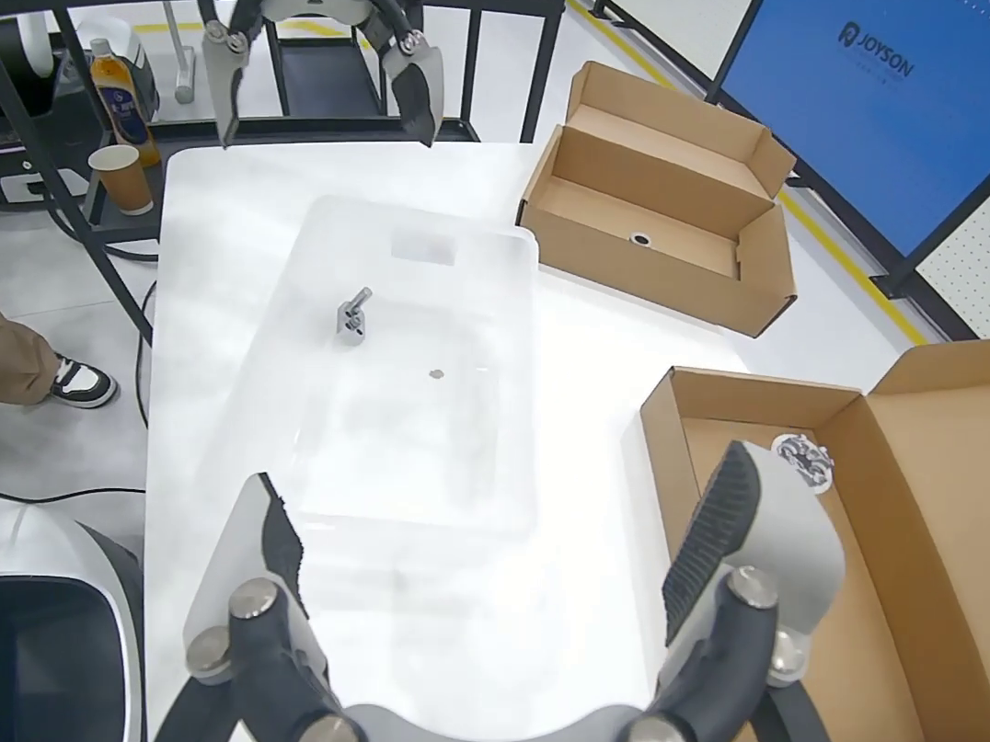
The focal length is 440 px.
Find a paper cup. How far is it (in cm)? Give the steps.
Location: (120, 179)
Edges: (109, 145), (131, 215)
Apparent size = √((131 − 109)² + (215 − 145)²) = 73 px
Actual size ≈ 12.5 cm
Distance from the camera = focal length × actual size / apparent size = 440 × 12.5 / 73 = 75.3 cm
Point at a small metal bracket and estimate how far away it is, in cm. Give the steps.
Location: (354, 317)
Edges: (347, 344), (355, 295)
Apparent size = √((355 − 347)² + (344 − 295)²) = 50 px
Actual size ≈ 4.9 cm
Distance from the camera = focal length × actual size / apparent size = 440 × 4.9 / 50 = 43.1 cm
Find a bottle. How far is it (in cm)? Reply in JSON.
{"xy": [115, 99], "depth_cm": 71.7}
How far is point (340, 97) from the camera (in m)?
1.738
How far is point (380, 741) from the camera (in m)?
0.057
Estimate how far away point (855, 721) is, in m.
0.323
